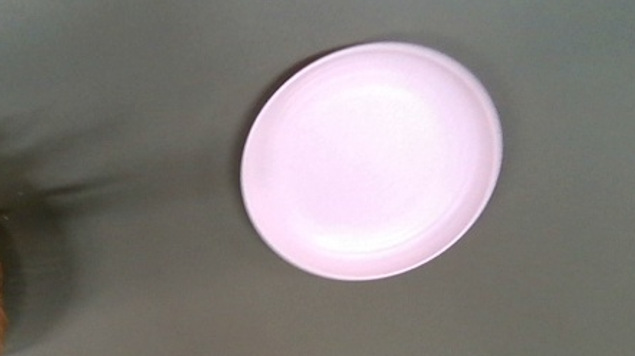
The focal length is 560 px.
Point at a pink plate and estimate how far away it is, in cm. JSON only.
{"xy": [371, 161], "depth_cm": 44.0}
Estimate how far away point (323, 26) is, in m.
0.398
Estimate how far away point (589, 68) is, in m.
0.411
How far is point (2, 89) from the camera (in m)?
0.423
